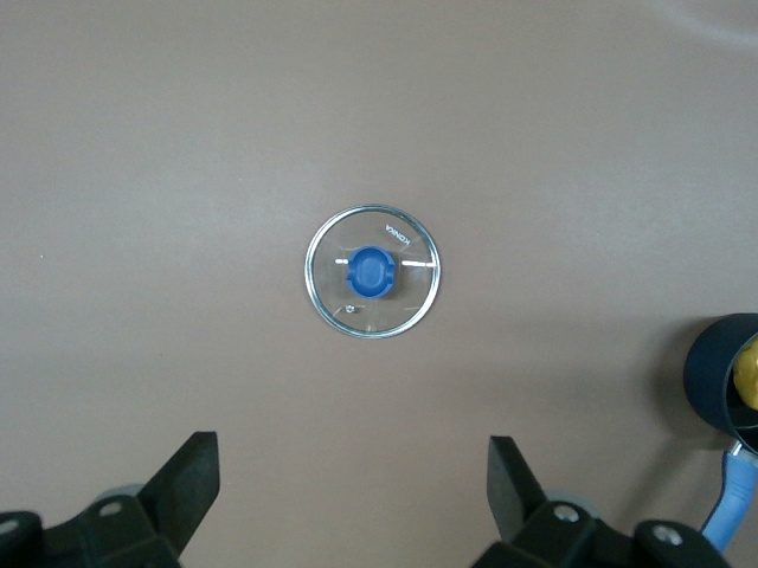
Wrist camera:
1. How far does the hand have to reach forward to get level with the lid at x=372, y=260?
roughly 38.0 cm
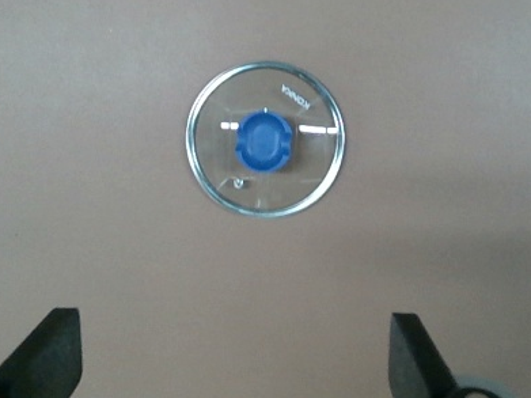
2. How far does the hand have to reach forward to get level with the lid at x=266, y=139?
roughly 36.4 cm
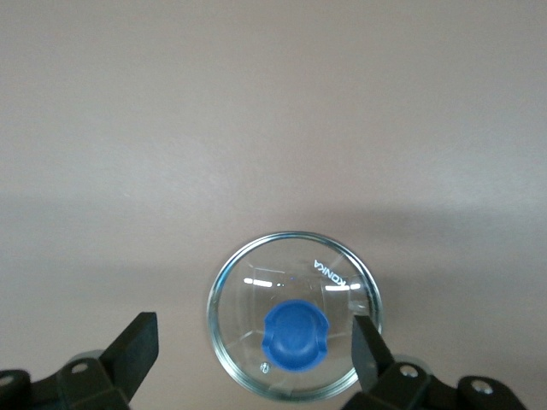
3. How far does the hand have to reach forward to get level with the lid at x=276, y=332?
roughly 11.3 cm
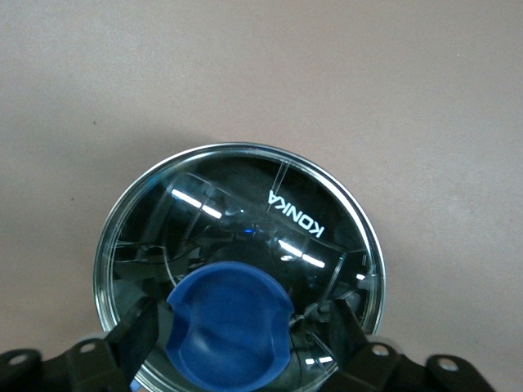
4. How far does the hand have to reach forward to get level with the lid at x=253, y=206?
roughly 2.8 cm
